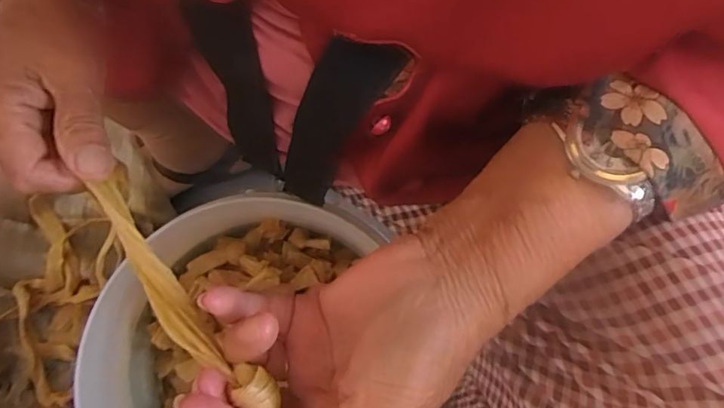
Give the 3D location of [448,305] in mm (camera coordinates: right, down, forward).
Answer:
(33, 38, 206)

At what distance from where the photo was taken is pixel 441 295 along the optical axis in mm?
208

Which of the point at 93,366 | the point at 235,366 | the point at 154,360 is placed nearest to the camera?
the point at 235,366

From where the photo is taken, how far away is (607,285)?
0.25m

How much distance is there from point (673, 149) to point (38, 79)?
0.28m

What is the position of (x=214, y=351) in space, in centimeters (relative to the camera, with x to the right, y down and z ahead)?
(-6.1, 6.1, 22.8)

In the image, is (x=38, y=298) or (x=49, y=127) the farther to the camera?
(x=38, y=298)

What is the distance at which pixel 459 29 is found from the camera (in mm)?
182

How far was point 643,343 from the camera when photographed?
0.23 m

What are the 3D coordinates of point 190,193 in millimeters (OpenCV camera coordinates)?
(-197, -13, 629)

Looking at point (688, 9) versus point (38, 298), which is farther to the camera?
point (38, 298)

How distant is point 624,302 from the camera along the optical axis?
242 mm

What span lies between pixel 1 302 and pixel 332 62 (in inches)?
22.35

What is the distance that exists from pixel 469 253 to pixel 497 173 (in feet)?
0.13

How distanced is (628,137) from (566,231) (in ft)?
0.14

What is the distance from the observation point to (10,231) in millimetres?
616

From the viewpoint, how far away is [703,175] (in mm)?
209

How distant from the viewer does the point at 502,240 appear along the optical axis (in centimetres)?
21.6

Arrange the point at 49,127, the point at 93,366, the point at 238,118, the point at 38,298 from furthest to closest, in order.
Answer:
1. the point at 38,298
2. the point at 93,366
3. the point at 238,118
4. the point at 49,127

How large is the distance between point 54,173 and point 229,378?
0.13 m

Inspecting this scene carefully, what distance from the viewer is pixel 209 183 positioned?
640 mm

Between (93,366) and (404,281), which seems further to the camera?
(93,366)

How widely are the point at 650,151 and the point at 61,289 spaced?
23.66 inches
